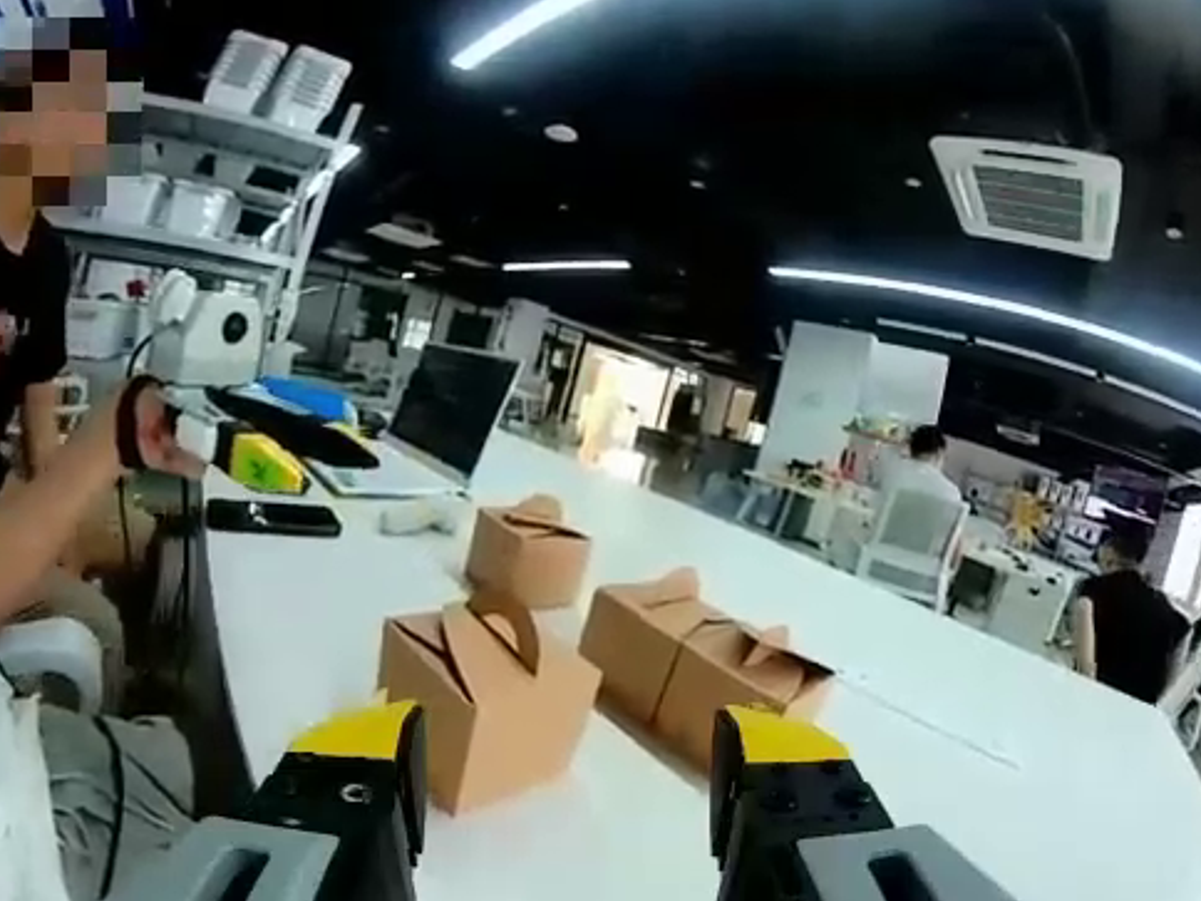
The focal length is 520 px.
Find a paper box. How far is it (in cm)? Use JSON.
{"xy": [529, 557], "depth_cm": 51.7}
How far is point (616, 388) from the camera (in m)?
5.31
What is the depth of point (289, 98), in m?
1.62
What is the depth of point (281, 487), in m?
0.25
